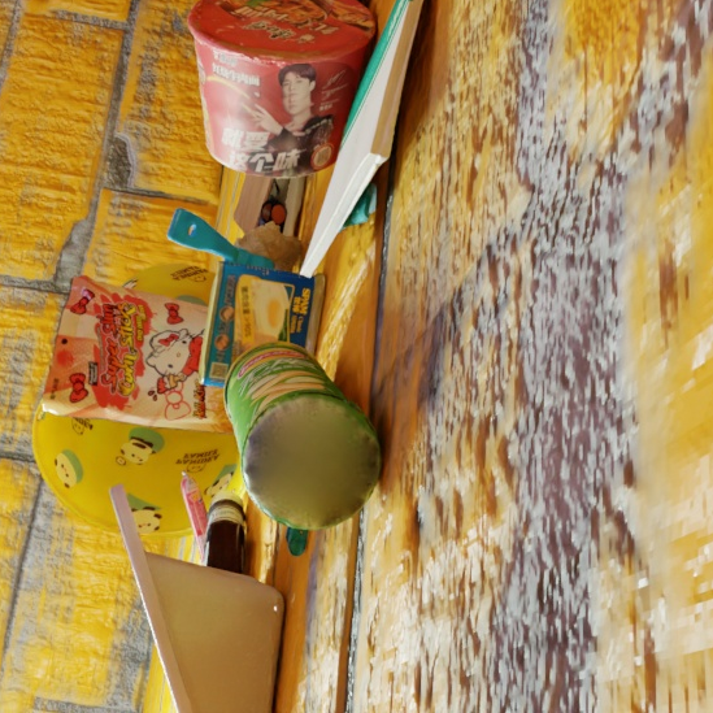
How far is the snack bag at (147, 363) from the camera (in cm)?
105.1
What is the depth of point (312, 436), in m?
0.655
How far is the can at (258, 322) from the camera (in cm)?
92.6
